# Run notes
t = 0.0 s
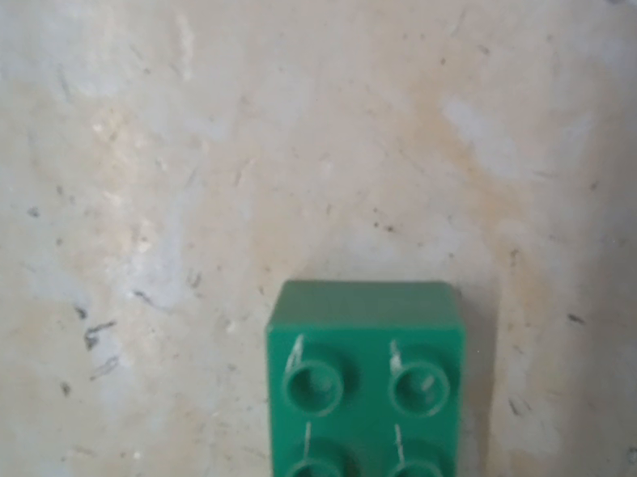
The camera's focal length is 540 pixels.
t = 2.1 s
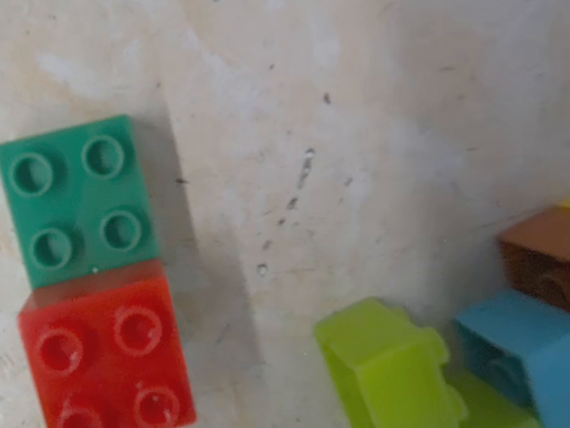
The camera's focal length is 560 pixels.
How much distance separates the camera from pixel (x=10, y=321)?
5.5 inches
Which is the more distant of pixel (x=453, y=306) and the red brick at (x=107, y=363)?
pixel (x=453, y=306)
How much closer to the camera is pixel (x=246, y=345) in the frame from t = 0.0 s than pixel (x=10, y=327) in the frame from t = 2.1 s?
1.2 inches
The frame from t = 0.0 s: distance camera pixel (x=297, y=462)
3.4 inches
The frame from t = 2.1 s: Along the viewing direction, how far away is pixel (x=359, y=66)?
6.0 inches
